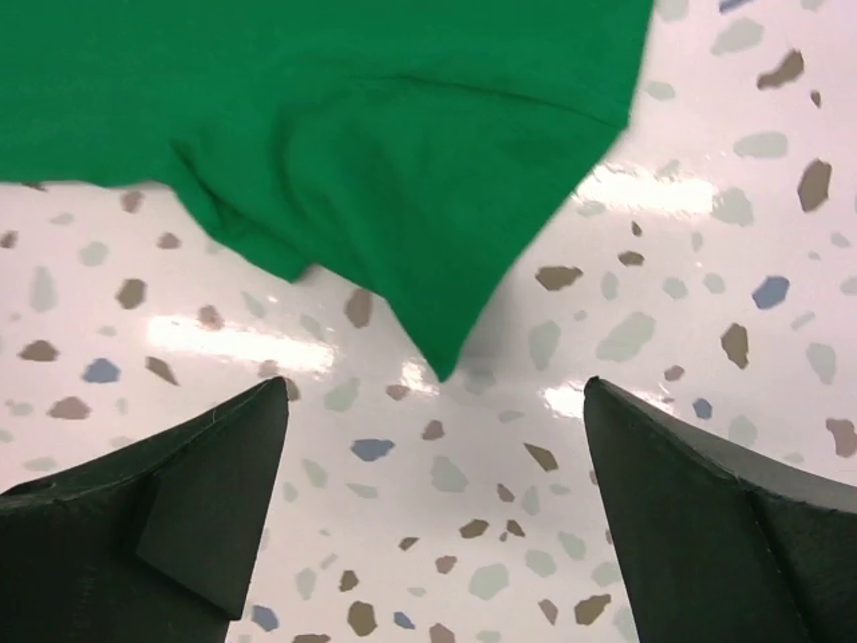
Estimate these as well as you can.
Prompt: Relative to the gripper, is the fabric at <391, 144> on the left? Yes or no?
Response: Yes.

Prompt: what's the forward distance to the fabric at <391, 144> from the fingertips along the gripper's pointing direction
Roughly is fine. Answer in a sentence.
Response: The gripper's remaining advance to be level with the fabric at <391, 144> is 12cm.

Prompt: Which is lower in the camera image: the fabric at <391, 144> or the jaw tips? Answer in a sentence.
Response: The jaw tips are lower in the camera image.

